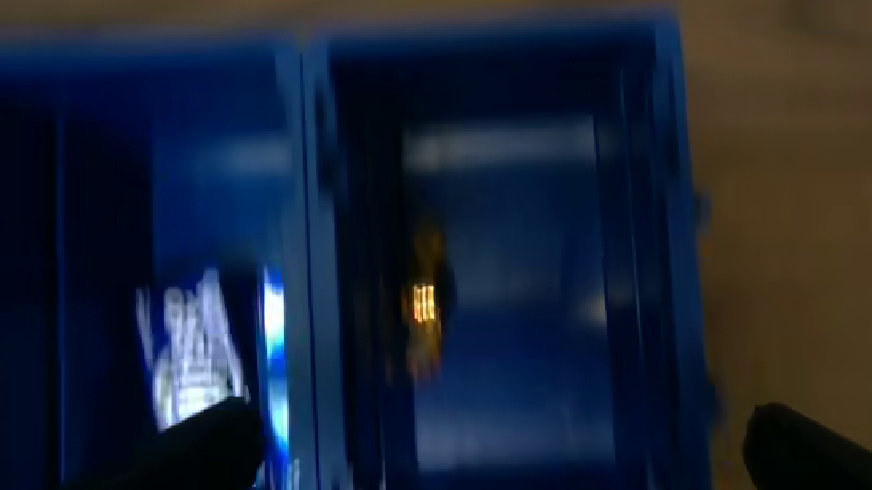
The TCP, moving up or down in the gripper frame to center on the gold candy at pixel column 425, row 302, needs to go 1.6 inches down.
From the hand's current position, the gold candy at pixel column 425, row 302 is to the left.
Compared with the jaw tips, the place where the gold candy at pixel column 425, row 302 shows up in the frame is higher.
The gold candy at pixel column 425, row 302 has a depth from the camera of 7.8 inches.
